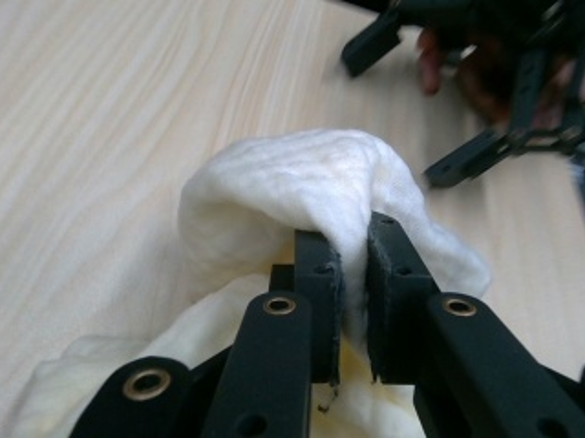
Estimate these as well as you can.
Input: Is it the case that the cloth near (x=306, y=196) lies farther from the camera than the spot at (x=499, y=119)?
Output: Nope
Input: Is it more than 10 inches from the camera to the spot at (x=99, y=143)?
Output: Nope
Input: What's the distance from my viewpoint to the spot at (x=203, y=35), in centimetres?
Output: 25.3 centimetres
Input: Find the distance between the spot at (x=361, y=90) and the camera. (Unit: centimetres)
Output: 25.8 centimetres
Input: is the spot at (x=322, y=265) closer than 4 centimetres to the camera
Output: Nope
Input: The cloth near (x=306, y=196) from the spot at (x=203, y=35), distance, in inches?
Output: 8.0 inches
